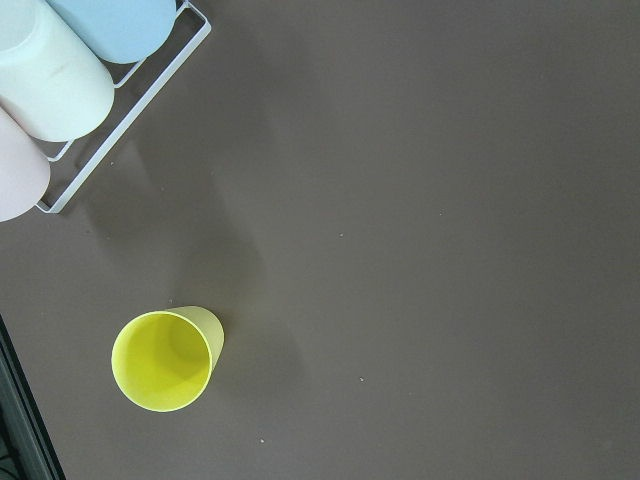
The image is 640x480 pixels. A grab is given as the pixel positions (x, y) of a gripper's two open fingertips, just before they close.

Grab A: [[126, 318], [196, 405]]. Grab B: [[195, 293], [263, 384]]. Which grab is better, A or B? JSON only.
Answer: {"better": "A", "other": "slips"}

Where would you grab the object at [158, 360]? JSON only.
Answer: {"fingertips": [[140, 306], [210, 395]]}

